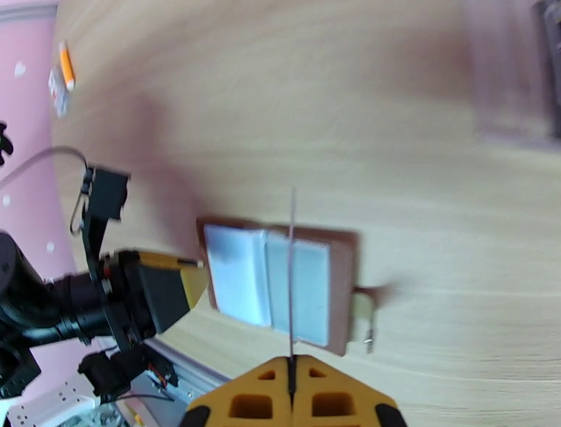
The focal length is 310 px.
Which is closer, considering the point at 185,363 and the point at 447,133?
the point at 447,133

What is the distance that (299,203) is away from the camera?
9.12 inches

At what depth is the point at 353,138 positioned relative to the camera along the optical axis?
196 millimetres

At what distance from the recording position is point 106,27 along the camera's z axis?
303 millimetres

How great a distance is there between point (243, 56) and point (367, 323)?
0.239 meters

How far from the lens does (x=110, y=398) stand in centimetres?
36.5

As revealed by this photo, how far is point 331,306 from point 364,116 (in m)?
0.144

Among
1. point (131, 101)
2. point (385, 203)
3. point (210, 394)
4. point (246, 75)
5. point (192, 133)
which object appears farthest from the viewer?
point (131, 101)

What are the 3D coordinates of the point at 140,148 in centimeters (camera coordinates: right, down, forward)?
(-16.1, -7.4, 31.6)

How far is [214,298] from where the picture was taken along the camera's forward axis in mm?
315

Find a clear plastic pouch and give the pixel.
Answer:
(509, 71)

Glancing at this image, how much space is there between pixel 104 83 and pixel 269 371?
41.3 cm

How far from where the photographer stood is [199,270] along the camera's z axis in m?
0.253

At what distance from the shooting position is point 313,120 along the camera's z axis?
20.6cm

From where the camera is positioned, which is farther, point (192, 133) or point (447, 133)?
point (192, 133)

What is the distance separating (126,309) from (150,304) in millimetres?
23

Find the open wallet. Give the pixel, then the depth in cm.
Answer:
[239,274], 27.2 cm

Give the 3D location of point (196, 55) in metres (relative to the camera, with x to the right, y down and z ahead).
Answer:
(-0.078, -0.144, 0.241)

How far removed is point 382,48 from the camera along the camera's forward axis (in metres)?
0.166
